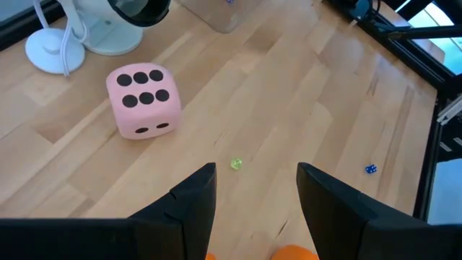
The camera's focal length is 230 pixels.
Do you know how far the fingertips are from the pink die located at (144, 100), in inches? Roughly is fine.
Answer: approx 10 inches
